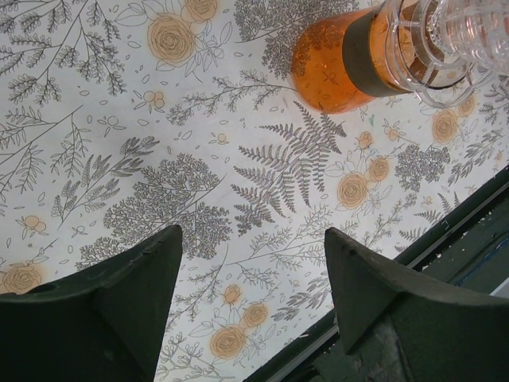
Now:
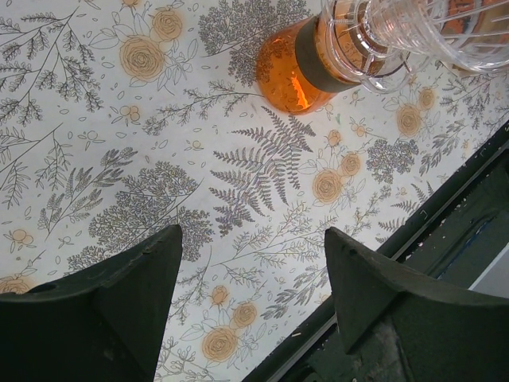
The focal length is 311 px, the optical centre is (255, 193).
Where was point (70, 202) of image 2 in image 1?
[86, 190]
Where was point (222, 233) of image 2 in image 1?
[240, 232]
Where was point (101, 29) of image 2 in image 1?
[129, 4]
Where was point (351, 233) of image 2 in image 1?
[370, 240]
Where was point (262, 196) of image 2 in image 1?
[284, 197]
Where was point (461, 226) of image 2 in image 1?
[482, 240]
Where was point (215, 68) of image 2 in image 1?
[248, 56]
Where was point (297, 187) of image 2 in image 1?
[322, 189]
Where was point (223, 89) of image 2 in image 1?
[254, 80]
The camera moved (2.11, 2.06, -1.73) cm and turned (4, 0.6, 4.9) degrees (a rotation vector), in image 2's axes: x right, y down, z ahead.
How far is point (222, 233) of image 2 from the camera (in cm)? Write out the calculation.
Match in image 1: (240, 232)
Lens distortion: small
Corrected for the turn = (240, 232) rotated by (-4, -0.6, -4.9) degrees = (241, 256)
Parallax in y = 256 - 233 = 23 px
Pixels from centre = 256 - 193 = 63 px
Depth = (focal length · move down - pixels from centre · move ahead) / parallax = (311 · 2.06 - 63 · (-1.73)) / 23 = (640.66 - (-108.99)) / 23 = 749.65 / 23 = 32.6 cm
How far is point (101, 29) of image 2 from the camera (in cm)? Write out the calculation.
Match in image 1: (129, 4)
Lens distortion: small
Corrected for the turn = (129, 4) rotated by (-4, -0.6, -4.9) degrees = (116, 43)
Parallax in x = 116 - 101 = 15 px
Pixels from centre = 116 - 255 = -139 px
Depth = (focal length · move right - pixels from centre · move ahead) / parallax = (311 · 2.11 - (-139) · (-1.73)) / 15 = (656.21 - 240.47) / 15 = 415.74 / 15 = 27.7 cm
